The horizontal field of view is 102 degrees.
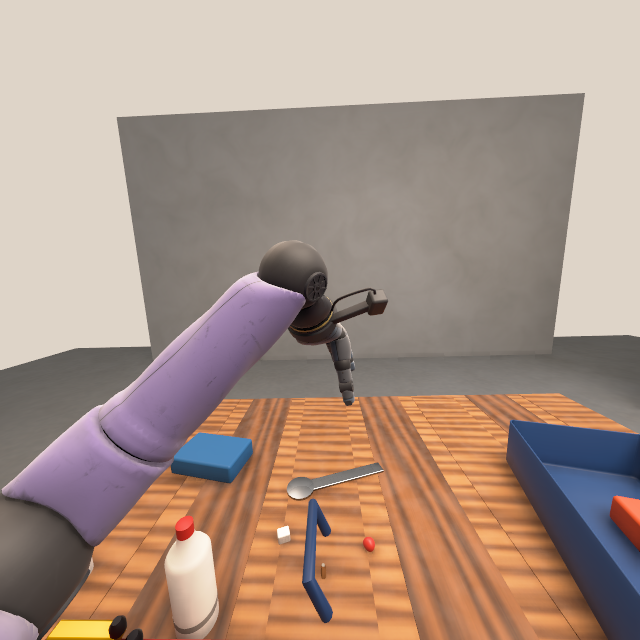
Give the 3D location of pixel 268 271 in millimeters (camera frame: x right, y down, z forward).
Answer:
(-48, -45, 239)

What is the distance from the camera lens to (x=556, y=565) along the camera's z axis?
1.598 ft

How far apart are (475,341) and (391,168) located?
2.082m

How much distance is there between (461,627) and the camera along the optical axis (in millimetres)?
406

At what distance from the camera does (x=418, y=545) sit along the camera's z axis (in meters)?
0.530

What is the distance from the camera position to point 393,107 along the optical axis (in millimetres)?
2512

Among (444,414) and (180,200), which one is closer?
(444,414)

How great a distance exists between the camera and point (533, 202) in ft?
8.622

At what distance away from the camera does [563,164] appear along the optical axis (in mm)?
2561

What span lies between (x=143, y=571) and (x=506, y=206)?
3536mm

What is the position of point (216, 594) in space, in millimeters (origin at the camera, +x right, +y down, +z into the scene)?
(-173, 460, 429)

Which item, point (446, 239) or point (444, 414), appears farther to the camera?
point (446, 239)

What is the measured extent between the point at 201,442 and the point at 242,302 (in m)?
0.769

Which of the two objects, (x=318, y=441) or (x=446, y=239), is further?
(x=446, y=239)

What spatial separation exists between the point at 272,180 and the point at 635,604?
3.086 metres

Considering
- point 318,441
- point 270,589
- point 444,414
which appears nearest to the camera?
point 270,589

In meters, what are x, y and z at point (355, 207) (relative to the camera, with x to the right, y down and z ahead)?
(0.372, -1.178, 2.680)

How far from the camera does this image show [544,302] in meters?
2.799

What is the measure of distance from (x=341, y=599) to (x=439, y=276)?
2.820 m

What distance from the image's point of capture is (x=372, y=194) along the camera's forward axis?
2.654 m

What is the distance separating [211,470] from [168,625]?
306 millimetres

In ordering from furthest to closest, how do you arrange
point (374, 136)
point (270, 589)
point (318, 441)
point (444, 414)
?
point (374, 136), point (444, 414), point (318, 441), point (270, 589)

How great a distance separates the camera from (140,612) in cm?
43.7
